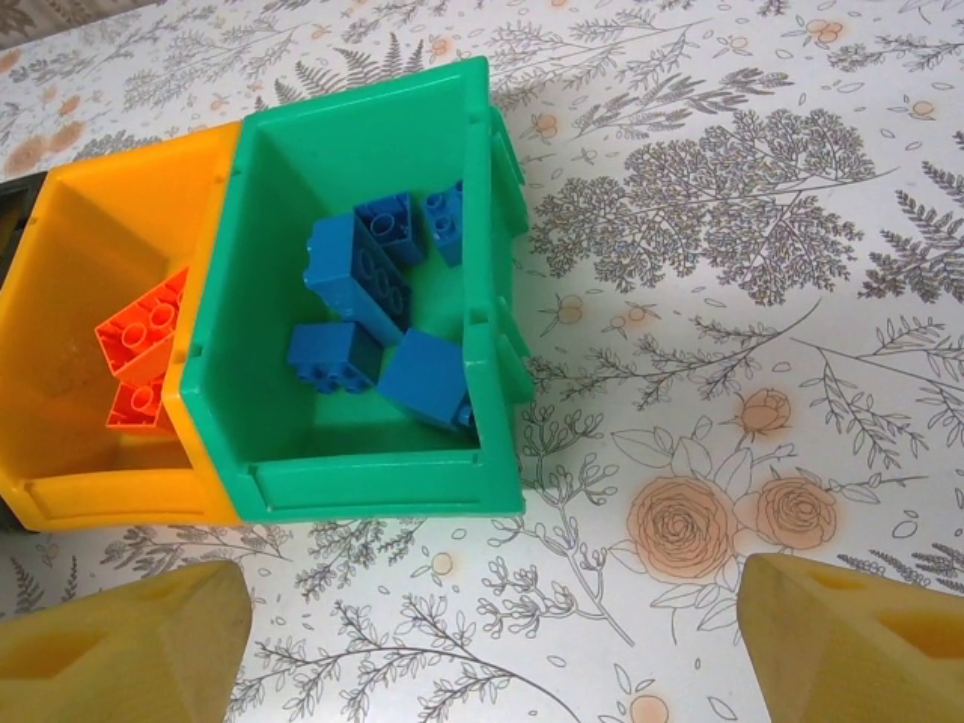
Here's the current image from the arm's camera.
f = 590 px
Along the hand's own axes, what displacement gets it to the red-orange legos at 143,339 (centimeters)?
16.5 left; 3.8 down; 19.1 forward
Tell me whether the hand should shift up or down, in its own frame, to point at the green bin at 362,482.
down
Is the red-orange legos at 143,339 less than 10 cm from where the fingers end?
no
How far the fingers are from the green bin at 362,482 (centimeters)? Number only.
14.2
